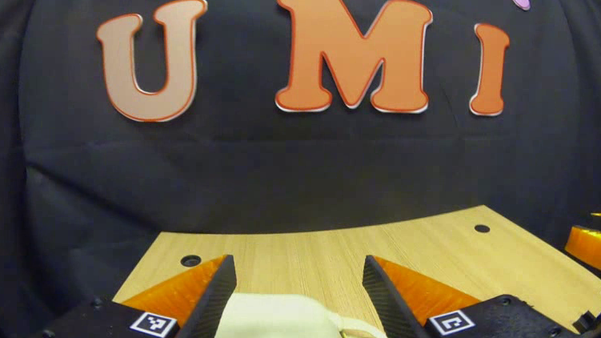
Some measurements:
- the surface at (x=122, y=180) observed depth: 54.6 cm
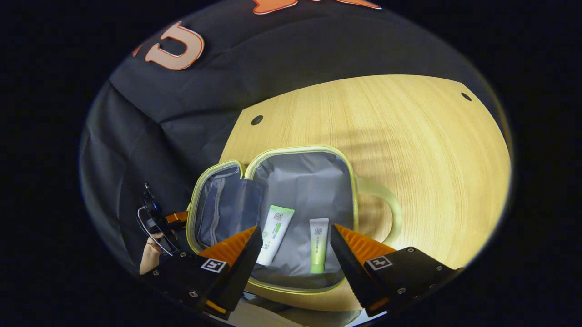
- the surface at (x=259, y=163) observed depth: 32.4 cm
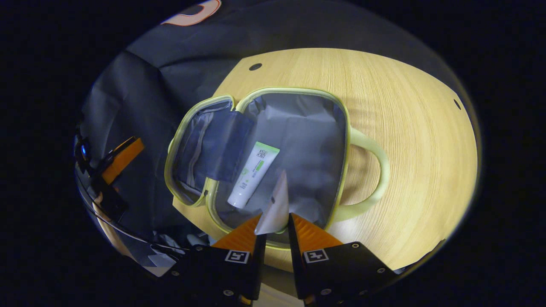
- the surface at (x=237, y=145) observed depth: 27.6 cm
